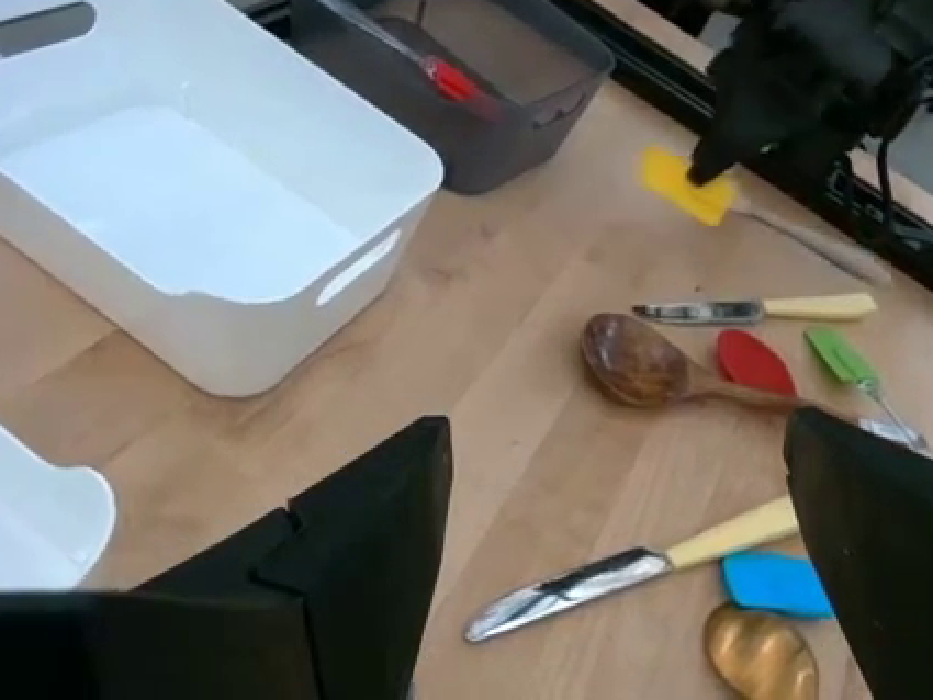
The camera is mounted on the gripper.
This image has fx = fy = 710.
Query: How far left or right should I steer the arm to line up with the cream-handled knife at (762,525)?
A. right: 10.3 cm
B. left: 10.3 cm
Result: A.
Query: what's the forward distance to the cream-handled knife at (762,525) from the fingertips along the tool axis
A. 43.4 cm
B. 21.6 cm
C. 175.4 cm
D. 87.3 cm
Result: B.
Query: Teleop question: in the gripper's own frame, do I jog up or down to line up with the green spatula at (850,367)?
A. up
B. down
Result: B.
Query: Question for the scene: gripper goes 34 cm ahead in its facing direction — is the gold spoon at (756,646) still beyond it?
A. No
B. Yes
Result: A.
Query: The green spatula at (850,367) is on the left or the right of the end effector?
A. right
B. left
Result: A.
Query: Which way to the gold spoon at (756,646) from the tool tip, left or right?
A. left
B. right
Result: B.
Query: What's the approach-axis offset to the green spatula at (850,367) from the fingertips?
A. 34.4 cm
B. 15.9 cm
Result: A.
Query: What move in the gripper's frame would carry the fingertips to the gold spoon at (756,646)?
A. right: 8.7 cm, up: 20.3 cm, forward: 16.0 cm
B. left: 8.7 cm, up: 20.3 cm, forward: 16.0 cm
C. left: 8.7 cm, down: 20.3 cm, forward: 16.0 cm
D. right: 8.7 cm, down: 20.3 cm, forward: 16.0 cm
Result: D.
